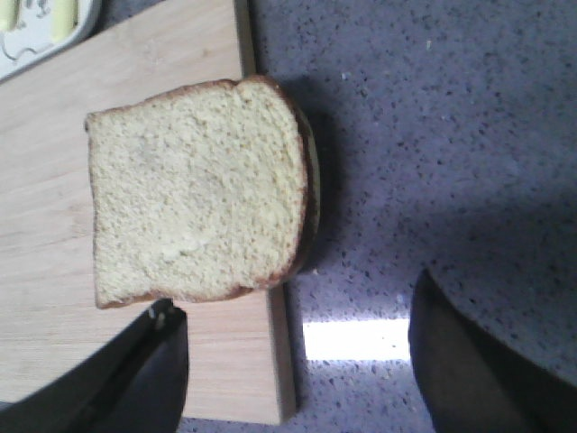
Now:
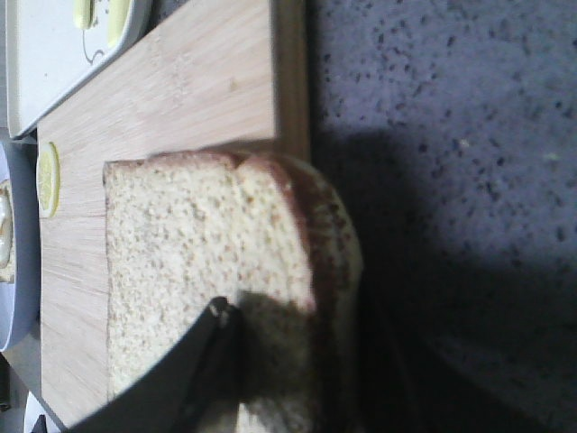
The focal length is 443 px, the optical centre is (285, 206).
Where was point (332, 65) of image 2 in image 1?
[269, 43]
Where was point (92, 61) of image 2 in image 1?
[17, 58]
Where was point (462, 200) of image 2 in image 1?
[351, 100]
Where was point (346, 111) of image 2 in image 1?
[280, 67]
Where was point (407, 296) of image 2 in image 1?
[327, 155]
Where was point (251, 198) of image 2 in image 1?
[248, 100]
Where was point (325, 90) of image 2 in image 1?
[265, 58]
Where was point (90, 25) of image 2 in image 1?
[14, 28]
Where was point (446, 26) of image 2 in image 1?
[334, 20]
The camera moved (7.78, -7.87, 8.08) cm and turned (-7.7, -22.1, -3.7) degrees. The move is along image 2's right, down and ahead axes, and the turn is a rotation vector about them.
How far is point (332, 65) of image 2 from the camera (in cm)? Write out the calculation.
Same point in image 1: (269, 43)
Lens distortion: small
Without the rotation = (269, 43) rotated by (7.7, 22.1, 3.7) degrees = (466, -39)
Parallax in x = 466 - 332 = 134 px
Pixels from centre = 466 - 285 = 181 px
Depth = (focal length * move right - pixels from centre * move ahead) / parallax = (443 * 7.78 - 181 * 8.08) / 134 = (3446.54 - 1462.48) / 134 = 1984.06 / 134 = 14.8 cm
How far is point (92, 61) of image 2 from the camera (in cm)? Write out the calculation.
Same point in image 1: (17, 58)
Lens distortion: small
Without the rotation = (17, 58) rotated by (7.7, 22.1, 3.7) degrees = (217, 3)
Parallax in x = 217 - 92 = 125 px
Pixels from centre = 217 - 285 = -68 px
Depth = (focal length * move right - pixels from centre * move ahead) / parallax = (443 * 7.78 - (-68) * 8.08) / 125 = (3446.54 - (-549.44)) / 125 = 3995.98 / 125 = 32.0 cm
